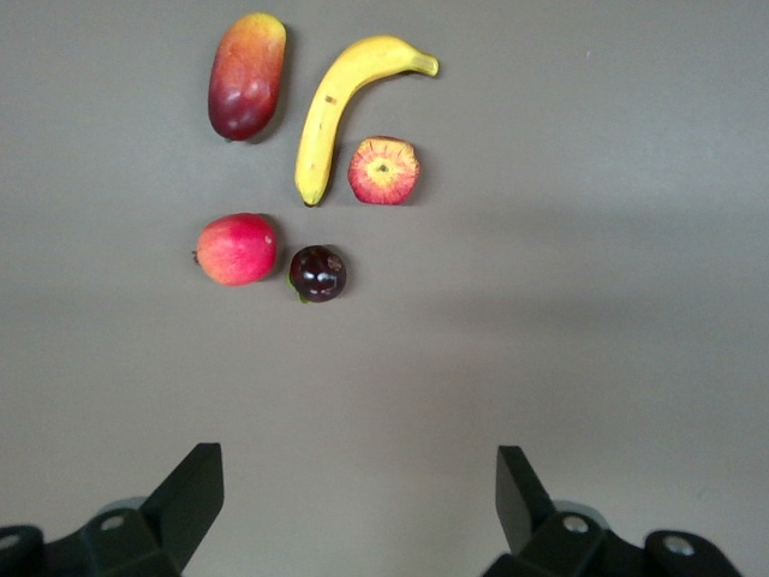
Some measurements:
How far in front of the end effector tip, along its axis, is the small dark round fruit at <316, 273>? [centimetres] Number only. 31.7
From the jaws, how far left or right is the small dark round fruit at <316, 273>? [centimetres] left 6.3
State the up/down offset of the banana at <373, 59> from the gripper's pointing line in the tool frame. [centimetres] up 25.9
